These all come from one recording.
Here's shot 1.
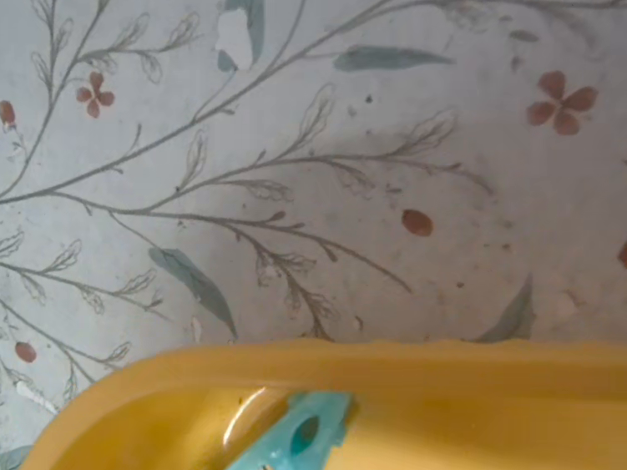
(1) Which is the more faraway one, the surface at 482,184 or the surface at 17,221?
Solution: the surface at 17,221
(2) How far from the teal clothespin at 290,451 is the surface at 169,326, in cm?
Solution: 5.1 cm
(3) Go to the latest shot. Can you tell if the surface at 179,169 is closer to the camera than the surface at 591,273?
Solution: no
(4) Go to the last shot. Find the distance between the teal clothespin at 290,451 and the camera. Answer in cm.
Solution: 14.1 cm
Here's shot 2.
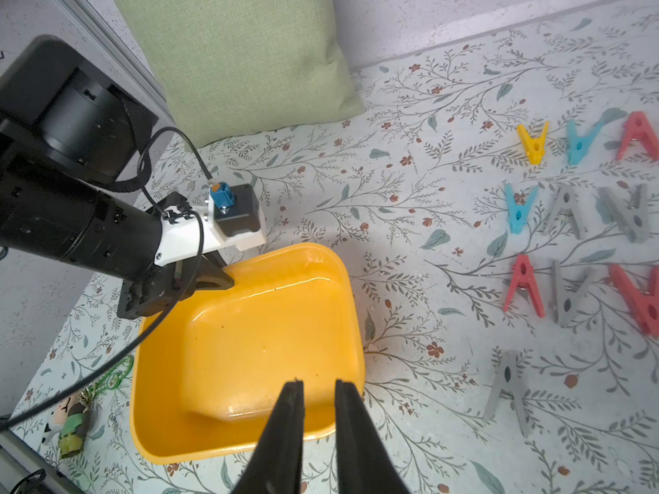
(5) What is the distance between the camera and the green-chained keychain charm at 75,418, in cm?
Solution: 37.6 cm
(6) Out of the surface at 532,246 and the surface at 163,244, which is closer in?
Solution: the surface at 163,244
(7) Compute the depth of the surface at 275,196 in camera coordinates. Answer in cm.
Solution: 46.1 cm
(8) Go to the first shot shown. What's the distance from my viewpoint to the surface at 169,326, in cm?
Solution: 16.6 cm
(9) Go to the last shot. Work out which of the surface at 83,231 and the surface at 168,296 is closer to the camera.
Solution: the surface at 83,231
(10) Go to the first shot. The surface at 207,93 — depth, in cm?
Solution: 16.0 cm
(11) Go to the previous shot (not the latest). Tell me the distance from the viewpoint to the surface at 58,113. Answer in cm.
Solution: 17.3 cm
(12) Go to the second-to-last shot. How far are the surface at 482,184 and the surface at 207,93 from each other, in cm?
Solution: 7.9 cm
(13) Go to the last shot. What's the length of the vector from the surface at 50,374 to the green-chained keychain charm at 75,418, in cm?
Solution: 15.9 cm
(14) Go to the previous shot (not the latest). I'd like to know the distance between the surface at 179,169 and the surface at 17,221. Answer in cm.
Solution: 6.0 cm
